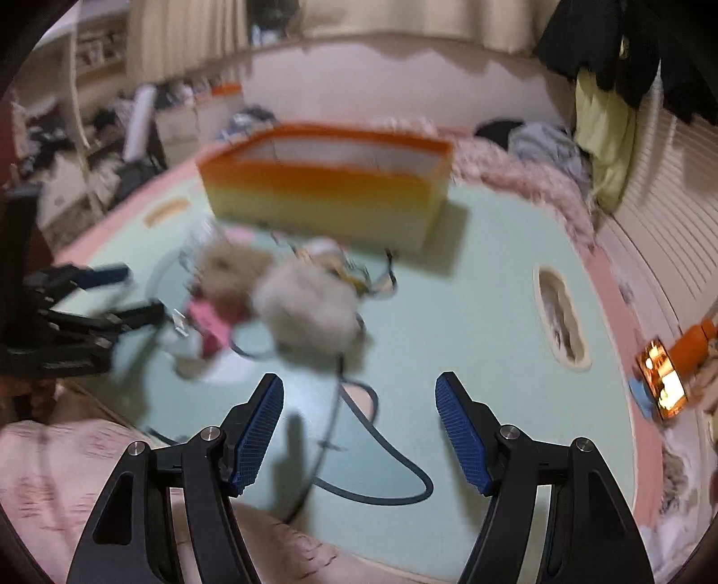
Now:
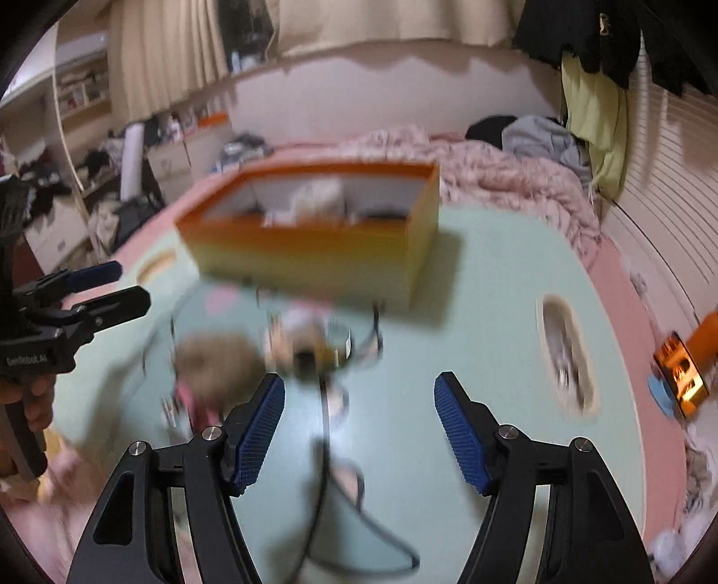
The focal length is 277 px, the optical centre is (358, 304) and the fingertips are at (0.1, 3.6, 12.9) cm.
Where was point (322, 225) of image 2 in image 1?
[345, 174]
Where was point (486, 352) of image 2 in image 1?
[489, 302]
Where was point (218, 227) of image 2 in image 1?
[245, 168]
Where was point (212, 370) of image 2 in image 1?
[233, 282]
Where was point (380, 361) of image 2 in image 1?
[394, 296]
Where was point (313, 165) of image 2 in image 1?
[336, 128]
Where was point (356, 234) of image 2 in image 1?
[378, 182]
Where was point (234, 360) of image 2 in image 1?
[257, 276]
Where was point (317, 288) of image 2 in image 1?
[332, 234]
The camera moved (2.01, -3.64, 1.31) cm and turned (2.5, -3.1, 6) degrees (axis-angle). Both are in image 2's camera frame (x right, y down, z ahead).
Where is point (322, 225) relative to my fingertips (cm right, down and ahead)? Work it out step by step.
Same point in image 1: (345, 174)
Lens distortion: too large to triangulate
Depth by eye ~ 17.1 cm
Right of the camera = (x - centre x) * depth / focal length = (322 - 358) * 17.1 / 277 = -2.2 cm
Down from the camera = (y - centre y) * depth / focal length = (225 - 304) * 17.1 / 277 = -4.9 cm
From the fingertips = (right, down, depth) - fingertips = (-2.2, -4.9, 17.1) - (0.1, 3.6, 12.9) = (-2.3, -8.5, 4.2) cm
If I closed now, would that point be between the fingertips? no
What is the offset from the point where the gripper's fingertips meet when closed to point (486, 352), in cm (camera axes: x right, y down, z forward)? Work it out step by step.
Same point in image 1: (489, 302)
Lens distortion: too large to triangulate
Depth by eye ~ 16.7 cm
Right of the camera ~ 8.4 cm
Down from the camera ~ 3.2 cm
From the fingertips = (right, down, depth) - fingertips = (8.4, 3.2, 16.7) - (0.1, 3.6, 12.9) = (8.3, -0.4, 3.8) cm
If I closed now, would that point be between the fingertips? no
